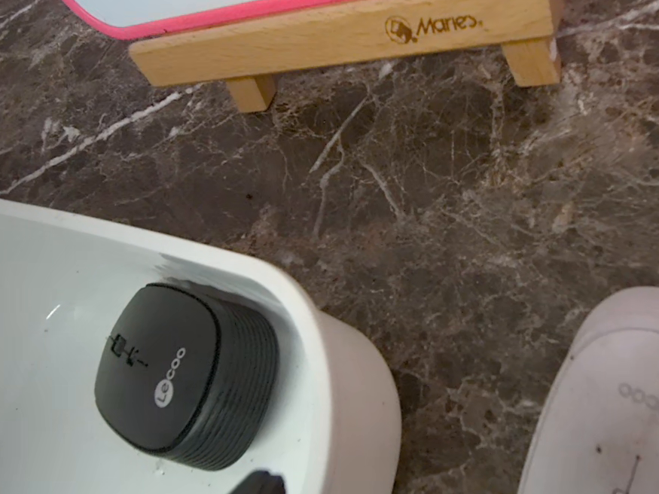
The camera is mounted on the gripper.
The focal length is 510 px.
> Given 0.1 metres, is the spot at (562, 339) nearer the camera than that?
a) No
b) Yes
a)
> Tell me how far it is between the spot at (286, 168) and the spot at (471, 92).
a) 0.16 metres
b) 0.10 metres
b)
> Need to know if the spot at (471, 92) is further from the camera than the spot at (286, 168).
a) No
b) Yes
a)
